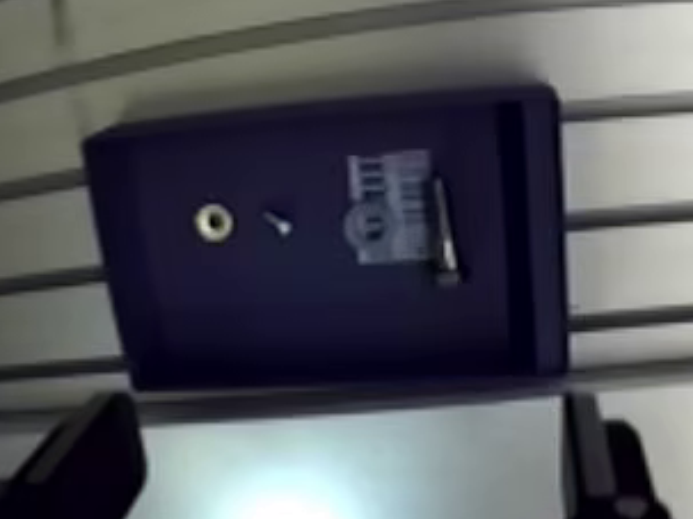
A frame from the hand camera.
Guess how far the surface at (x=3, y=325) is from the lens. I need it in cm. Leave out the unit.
45.8

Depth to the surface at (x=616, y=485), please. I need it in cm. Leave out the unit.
12.8

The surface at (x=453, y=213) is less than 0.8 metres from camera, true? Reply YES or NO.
YES

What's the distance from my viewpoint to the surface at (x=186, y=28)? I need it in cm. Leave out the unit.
38.6

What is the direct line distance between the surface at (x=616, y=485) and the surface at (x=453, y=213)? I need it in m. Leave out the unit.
0.263

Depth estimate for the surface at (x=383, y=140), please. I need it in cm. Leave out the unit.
38.1

